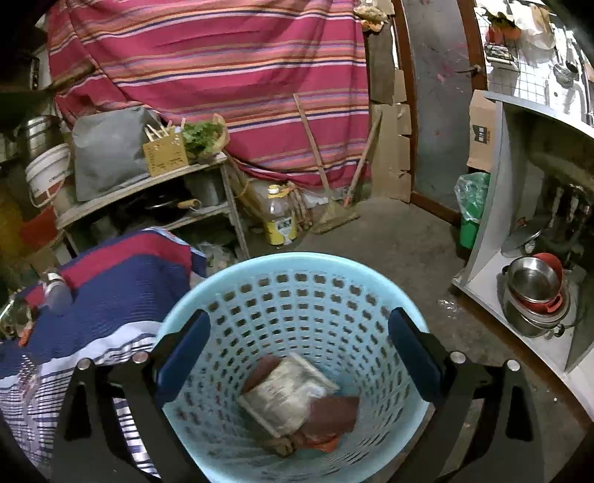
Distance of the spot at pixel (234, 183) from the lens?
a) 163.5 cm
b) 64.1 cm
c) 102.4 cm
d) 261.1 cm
c)

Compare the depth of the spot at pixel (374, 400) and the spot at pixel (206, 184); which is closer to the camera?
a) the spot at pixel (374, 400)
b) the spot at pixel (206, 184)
a)

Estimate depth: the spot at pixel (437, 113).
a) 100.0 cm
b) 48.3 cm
a)

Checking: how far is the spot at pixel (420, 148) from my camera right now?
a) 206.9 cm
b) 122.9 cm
b)

